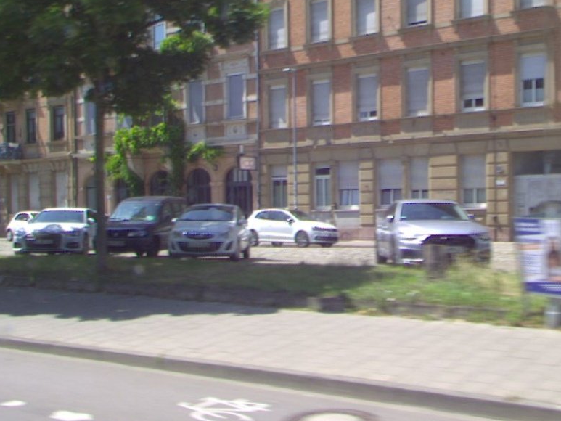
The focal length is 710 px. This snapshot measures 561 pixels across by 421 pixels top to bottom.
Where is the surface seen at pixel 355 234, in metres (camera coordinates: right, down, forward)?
(3.17, 0.97, 29.74)

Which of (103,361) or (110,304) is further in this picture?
(110,304)

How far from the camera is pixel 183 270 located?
14.9 metres

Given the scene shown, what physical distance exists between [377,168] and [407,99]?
298cm

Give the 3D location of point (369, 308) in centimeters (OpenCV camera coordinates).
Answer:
(122, 127, 958)

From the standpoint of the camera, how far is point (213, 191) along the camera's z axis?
3472 centimetres

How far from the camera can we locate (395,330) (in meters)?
8.37

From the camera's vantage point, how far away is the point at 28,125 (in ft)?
144

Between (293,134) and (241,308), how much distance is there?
71.1 ft

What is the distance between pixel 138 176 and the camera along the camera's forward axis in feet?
123

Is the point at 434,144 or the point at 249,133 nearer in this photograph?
the point at 434,144

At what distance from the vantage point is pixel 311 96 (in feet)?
103

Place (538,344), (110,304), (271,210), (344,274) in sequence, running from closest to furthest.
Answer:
(538,344)
(110,304)
(344,274)
(271,210)

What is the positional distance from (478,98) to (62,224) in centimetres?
1542

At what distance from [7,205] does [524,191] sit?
32117 mm

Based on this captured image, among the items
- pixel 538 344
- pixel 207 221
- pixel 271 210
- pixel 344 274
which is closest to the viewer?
pixel 538 344

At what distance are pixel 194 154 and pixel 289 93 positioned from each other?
598 cm

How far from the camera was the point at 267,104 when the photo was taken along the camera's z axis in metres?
32.7

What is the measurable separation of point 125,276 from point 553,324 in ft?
27.7

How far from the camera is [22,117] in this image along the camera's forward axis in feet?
145

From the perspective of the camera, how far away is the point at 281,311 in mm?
10160

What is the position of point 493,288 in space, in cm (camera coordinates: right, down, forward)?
(285, 100, 925)

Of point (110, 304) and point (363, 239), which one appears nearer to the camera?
point (110, 304)
